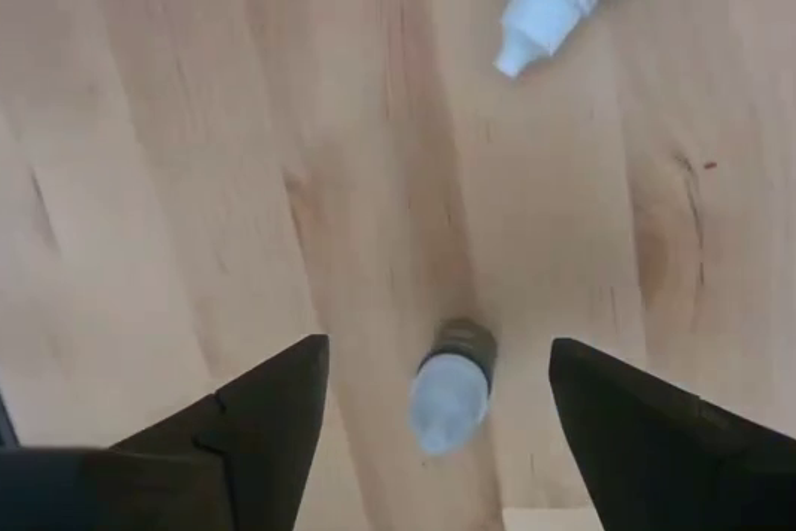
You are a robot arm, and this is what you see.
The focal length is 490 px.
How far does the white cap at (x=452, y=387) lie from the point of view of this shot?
112 millimeters.
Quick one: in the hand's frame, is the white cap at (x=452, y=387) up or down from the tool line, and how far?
Down 9 millimeters.
